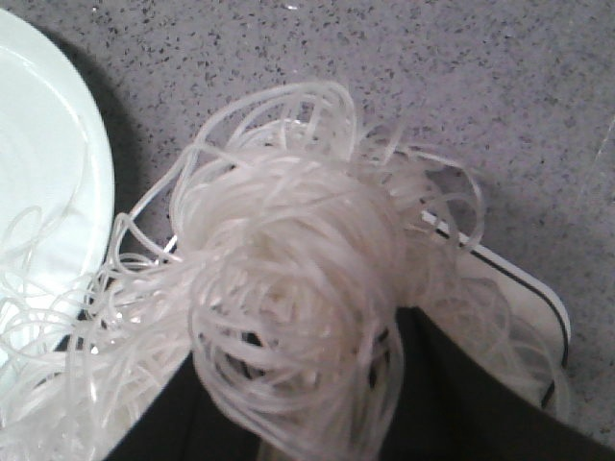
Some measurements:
Query: What distance separates the point at (30,335) from the camera?
[A] 18.5 cm
[B] 33.0 cm
Result: A
Query: how far between the point at (30,335) and the point at (432,408)
[A] 8.5 cm
[B] 15.7 cm
Result: B
Query: Is the point at (419,386) farther from the camera than the point at (67,156)?
[A] No
[B] Yes
Result: A
Query: From the point at (67,156), how far is the point at (51,305)?
[A] 13.3 cm
[B] 2.8 cm
[C] 29.1 cm
[D] 6.0 cm
Result: D
